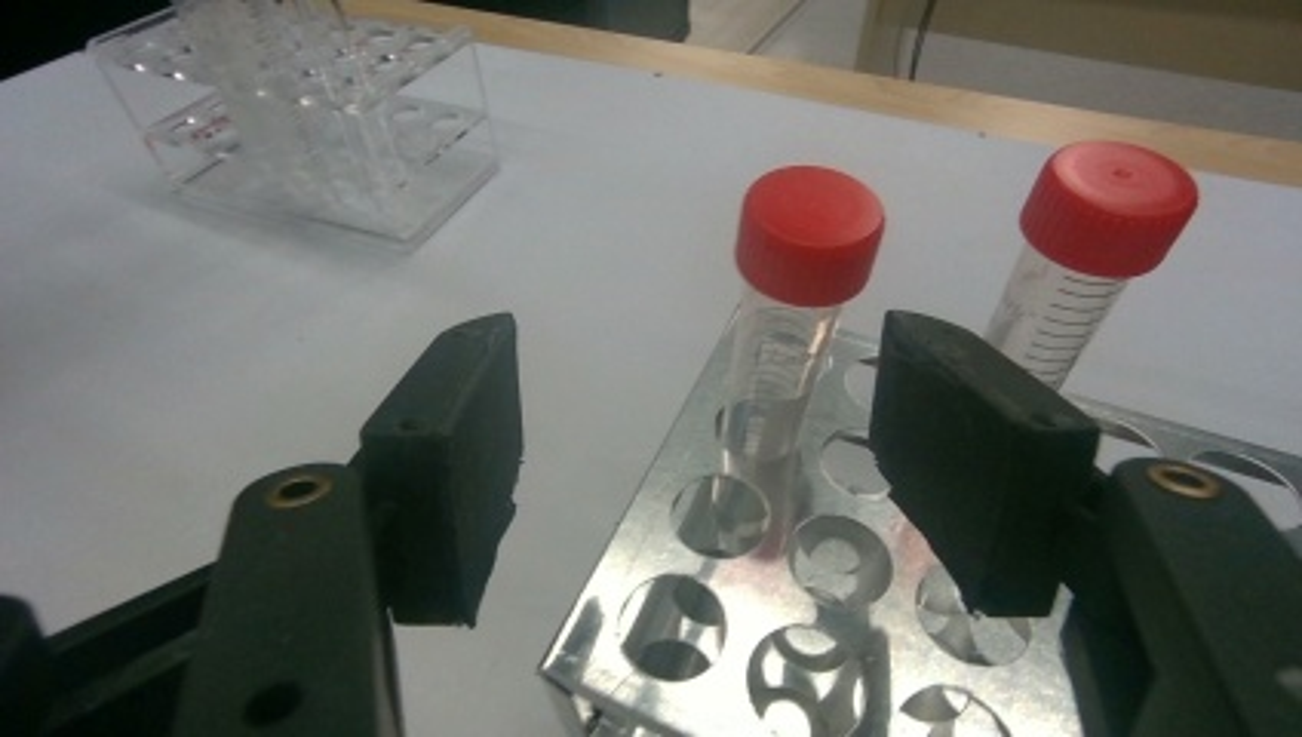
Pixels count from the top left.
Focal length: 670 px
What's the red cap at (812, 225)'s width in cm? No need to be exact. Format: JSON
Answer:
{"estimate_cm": 2}
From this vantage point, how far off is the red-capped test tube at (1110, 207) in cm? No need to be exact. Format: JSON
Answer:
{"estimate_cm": 9}
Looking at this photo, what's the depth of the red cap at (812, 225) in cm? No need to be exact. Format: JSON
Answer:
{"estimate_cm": 9}
